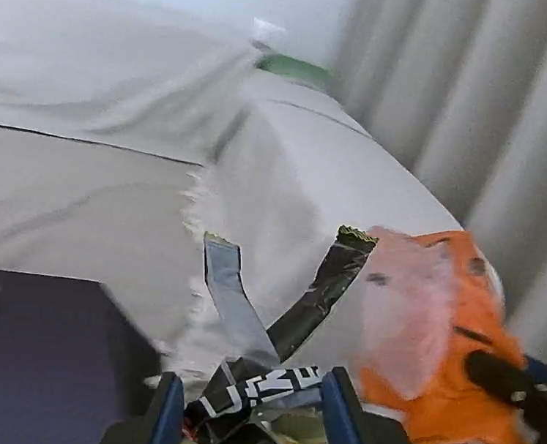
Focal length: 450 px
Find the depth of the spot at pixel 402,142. 32.9in.
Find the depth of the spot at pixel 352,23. 44.6in.
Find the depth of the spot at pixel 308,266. 16.9in.
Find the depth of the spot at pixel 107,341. 15.2in.
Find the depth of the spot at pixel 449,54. 28.6in.
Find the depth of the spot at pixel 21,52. 30.8in.
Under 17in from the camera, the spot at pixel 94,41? No.
